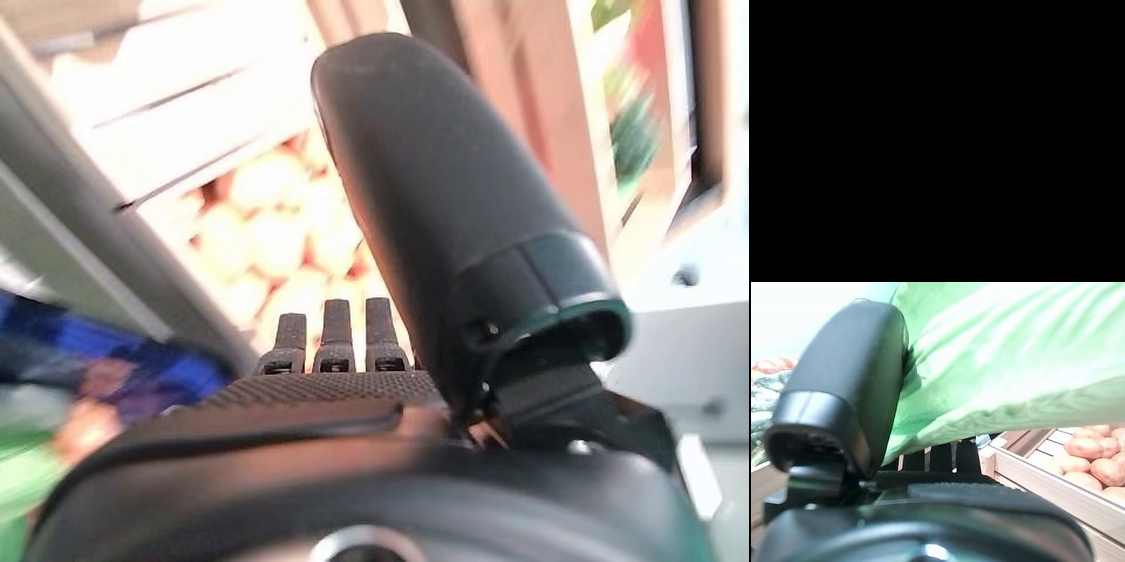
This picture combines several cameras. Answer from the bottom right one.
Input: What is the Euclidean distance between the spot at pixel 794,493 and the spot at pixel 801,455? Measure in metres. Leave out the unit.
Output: 0.010
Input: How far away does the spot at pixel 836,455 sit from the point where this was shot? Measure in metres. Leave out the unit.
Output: 0.051
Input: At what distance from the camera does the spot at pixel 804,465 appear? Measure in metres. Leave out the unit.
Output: 0.049
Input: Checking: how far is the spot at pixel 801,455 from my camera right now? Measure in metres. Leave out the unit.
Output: 0.051
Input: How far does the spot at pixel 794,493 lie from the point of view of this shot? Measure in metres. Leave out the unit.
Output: 0.048
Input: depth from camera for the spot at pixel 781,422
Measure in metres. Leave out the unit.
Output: 0.044
